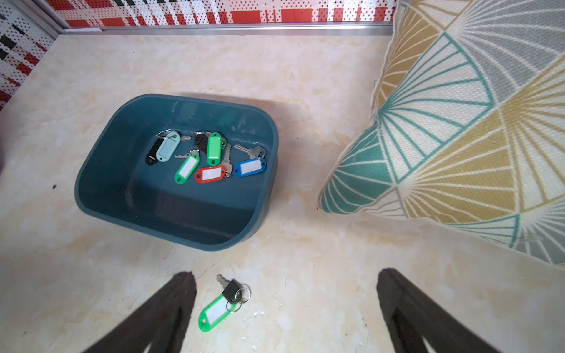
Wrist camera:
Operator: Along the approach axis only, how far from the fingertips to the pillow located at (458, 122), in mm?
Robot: 74 millimetres.
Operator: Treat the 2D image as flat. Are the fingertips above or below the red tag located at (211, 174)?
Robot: Below.
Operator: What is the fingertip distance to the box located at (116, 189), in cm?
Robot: 31 centimetres.
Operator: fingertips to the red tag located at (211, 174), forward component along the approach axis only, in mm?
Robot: 198 millimetres.
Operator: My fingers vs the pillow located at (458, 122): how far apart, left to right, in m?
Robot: Right 0.12 metres.
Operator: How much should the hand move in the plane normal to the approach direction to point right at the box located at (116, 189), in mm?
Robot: Left 246 millimetres, then down 59 millimetres.
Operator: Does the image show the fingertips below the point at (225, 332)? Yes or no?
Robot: No.
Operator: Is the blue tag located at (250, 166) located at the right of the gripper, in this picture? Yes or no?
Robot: No.
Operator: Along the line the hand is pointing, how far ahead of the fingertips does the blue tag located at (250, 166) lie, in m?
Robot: 0.20 metres.
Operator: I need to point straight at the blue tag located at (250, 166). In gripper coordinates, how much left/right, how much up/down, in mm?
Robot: Left 51 millimetres, then down 33 millimetres.
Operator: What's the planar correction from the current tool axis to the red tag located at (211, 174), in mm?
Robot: Left 110 millimetres, then down 43 millimetres.
